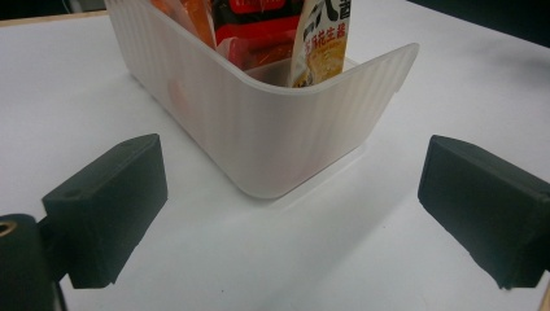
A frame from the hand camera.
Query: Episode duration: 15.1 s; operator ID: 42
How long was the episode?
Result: The episode lasted 15.1 s.
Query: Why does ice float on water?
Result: Ice floats because it is less dense than liquid water.
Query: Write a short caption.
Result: A robot gripper reaches toward a translucent plastic bin of colorful packets on a white table.
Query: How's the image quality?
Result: Slightly soft and grainy
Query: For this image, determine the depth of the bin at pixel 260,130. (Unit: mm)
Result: 136 mm
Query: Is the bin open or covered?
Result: Open at the top
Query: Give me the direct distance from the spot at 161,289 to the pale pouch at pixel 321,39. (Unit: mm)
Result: 161 mm
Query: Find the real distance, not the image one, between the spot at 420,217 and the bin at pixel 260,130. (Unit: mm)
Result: 135 mm
